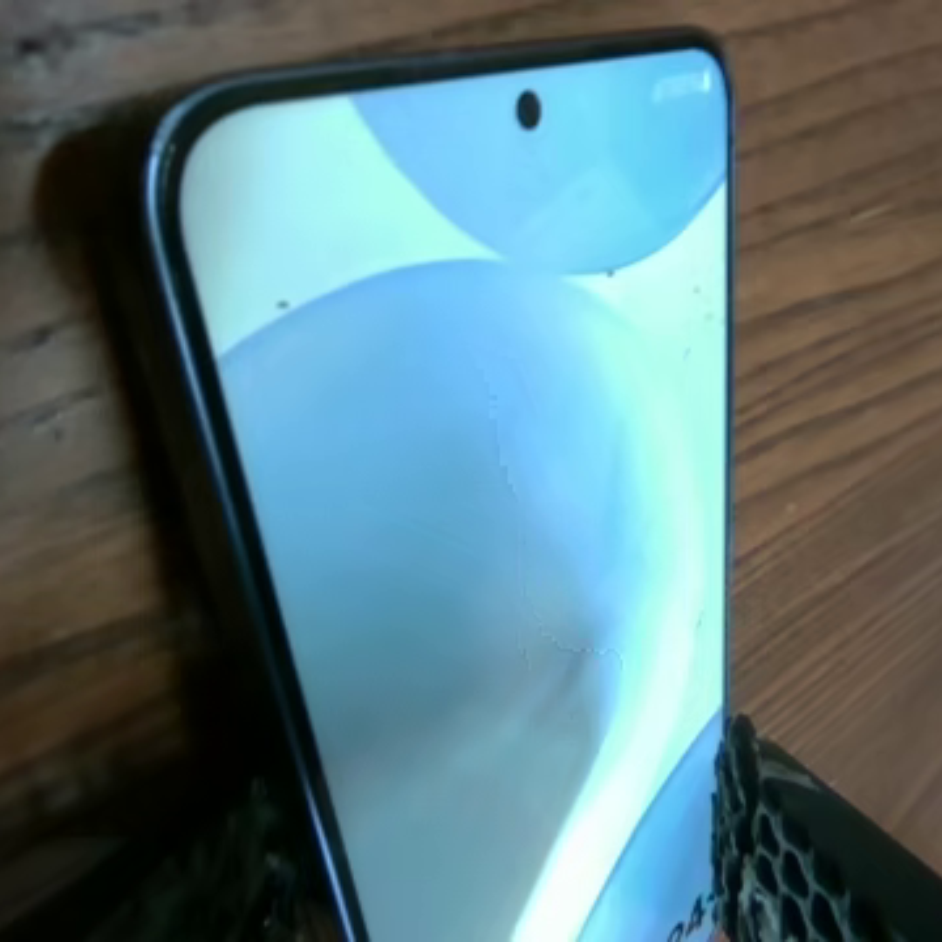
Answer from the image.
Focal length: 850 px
Distance from the jaw tips to the phone @ (438, 223) along the approach axis (millimeters)? Answer in a sentence. -> Along the tool axis, the phone @ (438, 223) sits beyond the tool tip by 5 mm.
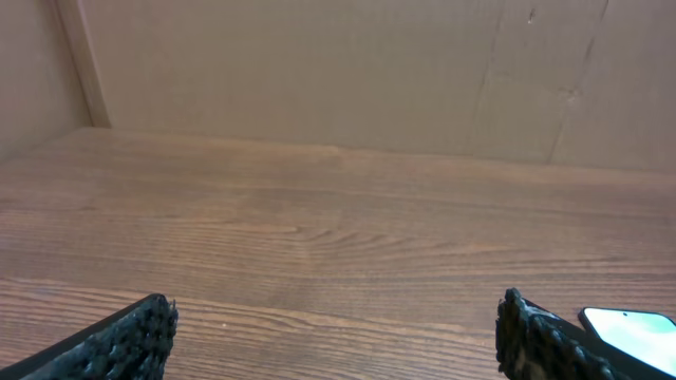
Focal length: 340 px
Distance from the jaw tips to the phone @ (639, 331) along the approach axis (millimeters)? Answer in a sentence. -> Along the tool axis, the phone @ (639, 331) sits beyond the tool tip by 137 mm.
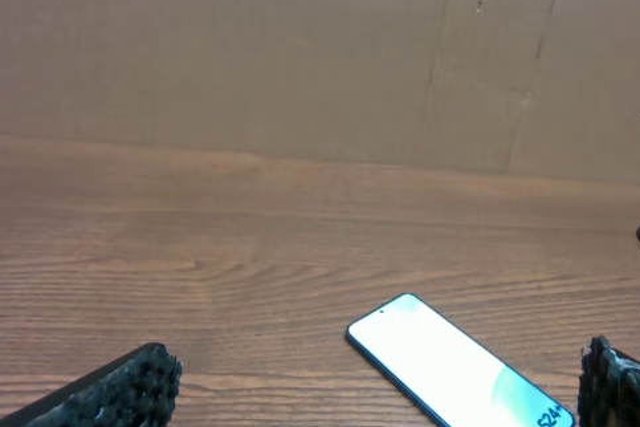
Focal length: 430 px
Distance from the jaw tips to the phone @ (485, 405) along the approach axis (millimeters)? Answer in a sentence. -> Along the tool axis, the phone @ (485, 405) sits beyond the tool tip by 130 mm.
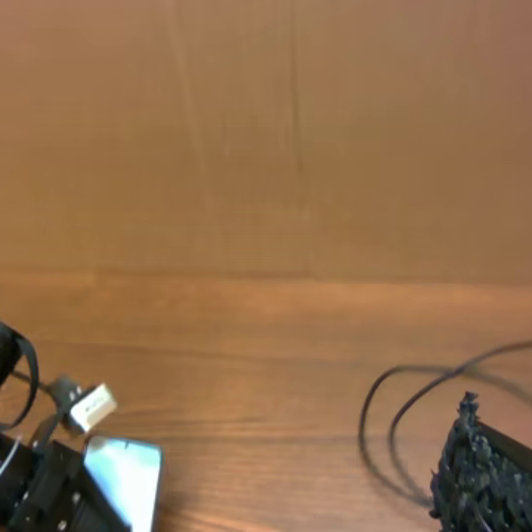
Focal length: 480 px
Distance from the jaw tips to the phone @ (121, 460) along the approach axis (millimeters)? Answer in a sentence. -> Along the tool axis, the phone @ (121, 460) sits beyond the tool tip by 247 mm.
